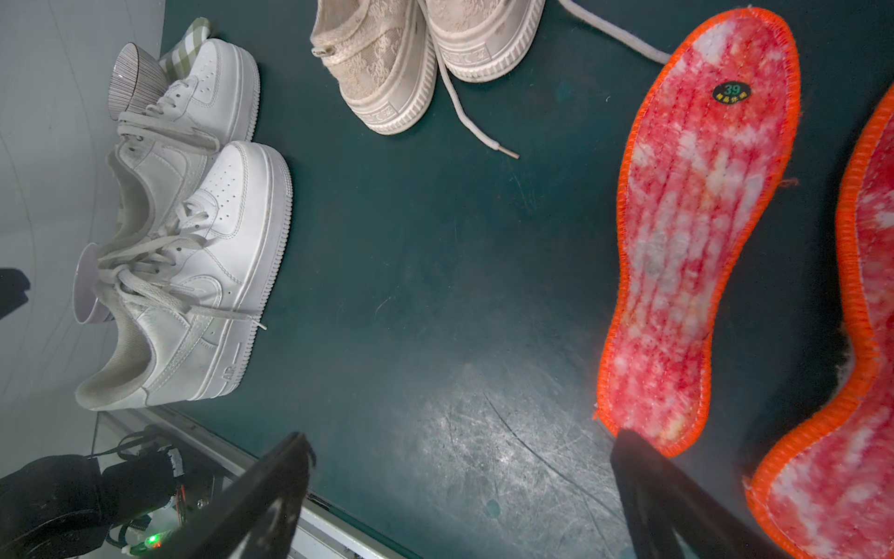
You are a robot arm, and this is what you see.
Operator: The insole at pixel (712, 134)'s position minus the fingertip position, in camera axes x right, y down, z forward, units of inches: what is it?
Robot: (5.9, -5.0, 3.2)
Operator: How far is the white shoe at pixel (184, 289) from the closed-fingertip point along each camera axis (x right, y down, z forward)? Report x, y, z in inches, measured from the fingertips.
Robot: (-10.2, -1.5, 8.3)
